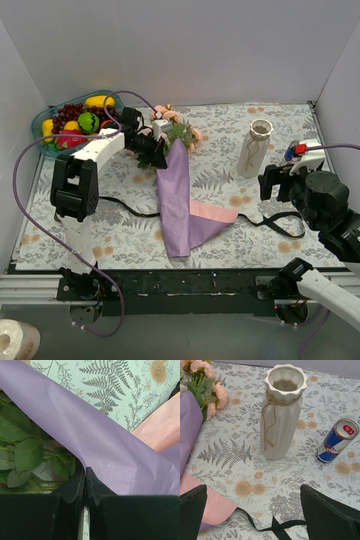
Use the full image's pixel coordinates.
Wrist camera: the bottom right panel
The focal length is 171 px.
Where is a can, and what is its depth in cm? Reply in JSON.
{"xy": [337, 440], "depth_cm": 37.2}
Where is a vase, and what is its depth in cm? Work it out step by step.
Location: (282, 417)
Opposite edges: (261, 407), (299, 416)
Size in pixels = √((299 − 261)² + (416 − 407)²) = 39 px
Actual size ≈ 7.5 cm
Depth = focal length × actual size / size in pixels = 171 × 7.5 / 39 = 32.9 cm
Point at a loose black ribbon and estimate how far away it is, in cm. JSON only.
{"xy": [277, 526], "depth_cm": 41.3}
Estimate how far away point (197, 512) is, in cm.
12.5
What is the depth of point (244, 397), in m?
0.576
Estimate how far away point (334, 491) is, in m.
0.447
